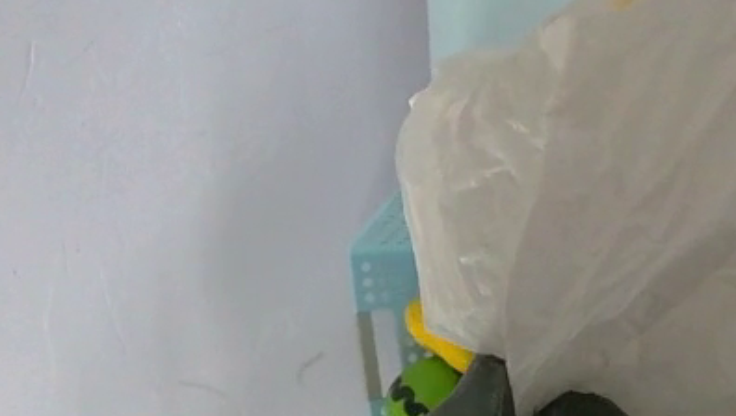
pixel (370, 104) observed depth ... 81.3 cm
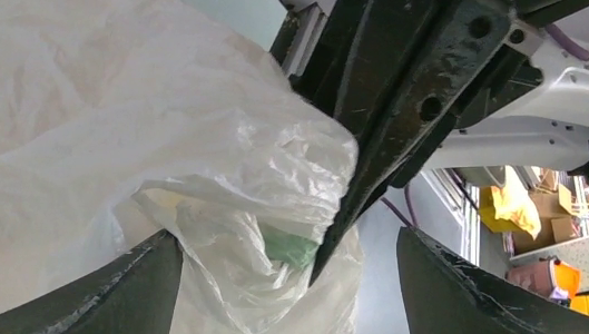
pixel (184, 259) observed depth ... 15.6 cm
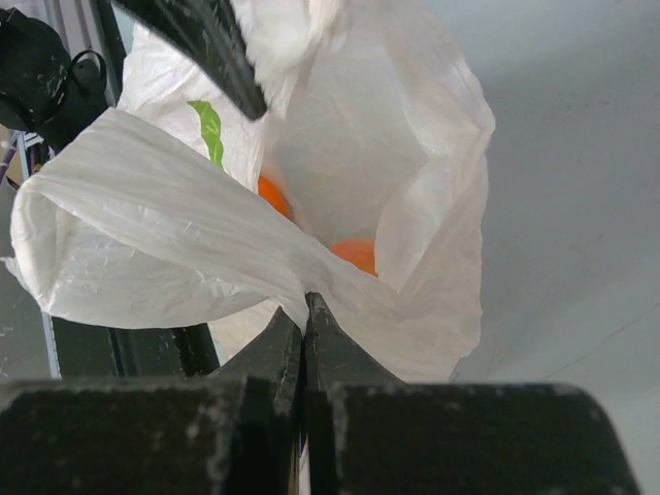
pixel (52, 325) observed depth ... 42.3 cm
